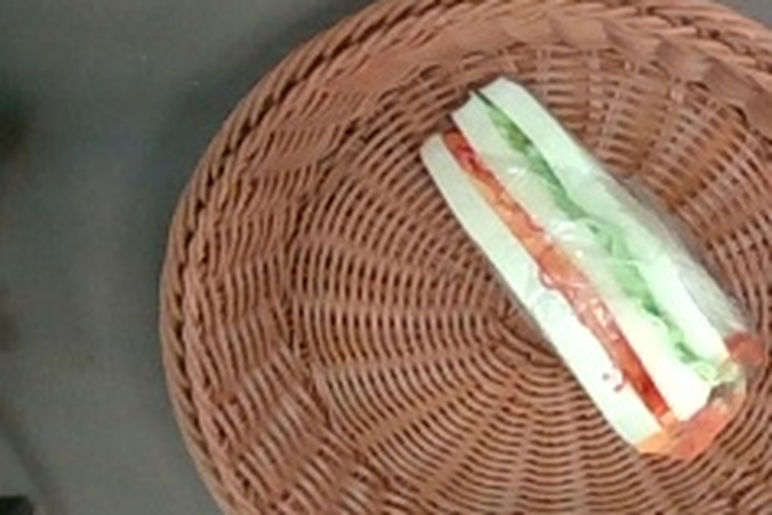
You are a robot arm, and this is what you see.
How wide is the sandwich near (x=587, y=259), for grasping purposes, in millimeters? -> about 56mm
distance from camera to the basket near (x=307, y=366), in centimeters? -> about 52.3cm
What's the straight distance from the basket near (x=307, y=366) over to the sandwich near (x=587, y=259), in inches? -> about 6.6in
